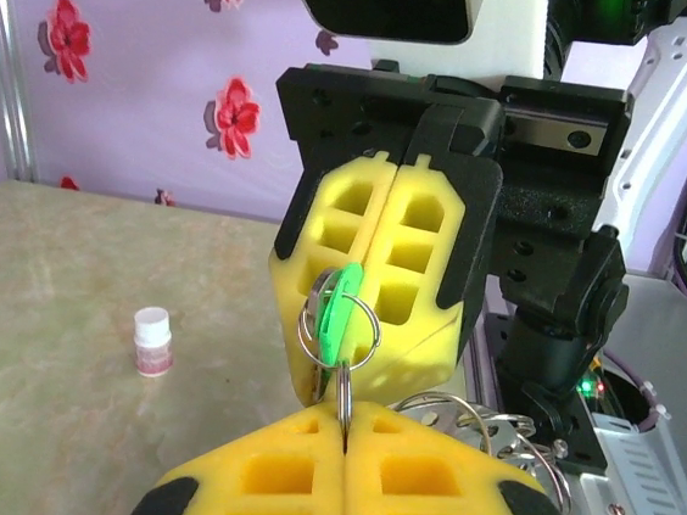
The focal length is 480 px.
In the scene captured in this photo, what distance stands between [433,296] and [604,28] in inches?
6.72

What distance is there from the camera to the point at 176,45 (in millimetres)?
683

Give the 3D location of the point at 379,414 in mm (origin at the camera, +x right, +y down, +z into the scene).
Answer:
(6, 28, 85)

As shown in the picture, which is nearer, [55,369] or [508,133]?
[508,133]

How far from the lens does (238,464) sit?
0.069m

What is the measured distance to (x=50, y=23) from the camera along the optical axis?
69.7 centimetres

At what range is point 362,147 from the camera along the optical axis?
0.431 feet

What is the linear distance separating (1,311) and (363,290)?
46.3 centimetres

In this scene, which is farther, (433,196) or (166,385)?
(166,385)

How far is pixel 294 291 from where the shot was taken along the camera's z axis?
0.120m

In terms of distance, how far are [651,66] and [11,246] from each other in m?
0.668

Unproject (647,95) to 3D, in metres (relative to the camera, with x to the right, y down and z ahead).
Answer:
(0.227, -0.121, 0.353)

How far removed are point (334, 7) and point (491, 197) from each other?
0.196 ft

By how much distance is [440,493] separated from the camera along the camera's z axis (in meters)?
0.071

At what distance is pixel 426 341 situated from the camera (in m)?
0.109

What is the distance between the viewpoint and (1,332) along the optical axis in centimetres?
41.3

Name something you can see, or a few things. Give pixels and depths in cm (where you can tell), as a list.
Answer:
- small white-capped vial (151,341): 37.2 cm
- thin metal keyring (345,386)

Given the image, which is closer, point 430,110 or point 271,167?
point 430,110
